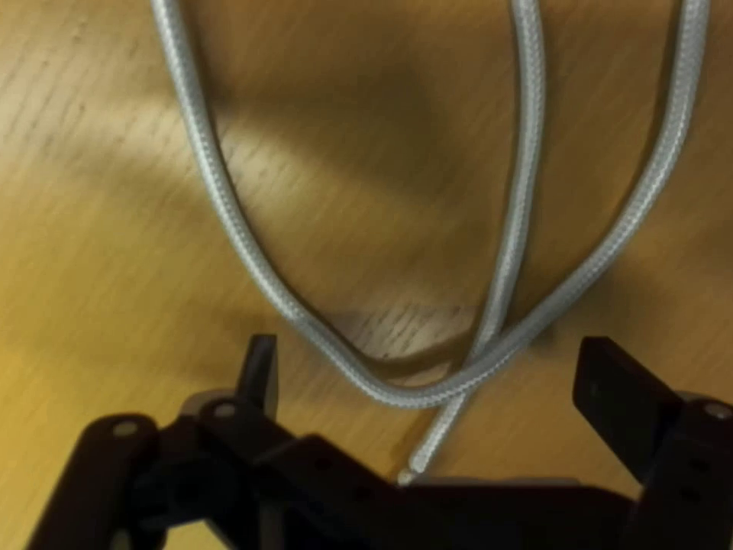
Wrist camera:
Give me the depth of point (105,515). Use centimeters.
8.3 cm

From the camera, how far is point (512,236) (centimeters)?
16.8 cm

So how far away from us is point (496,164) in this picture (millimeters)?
164 mm

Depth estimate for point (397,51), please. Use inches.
6.0 in

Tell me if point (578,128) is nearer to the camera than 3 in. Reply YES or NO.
NO

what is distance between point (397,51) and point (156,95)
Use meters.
0.066 m

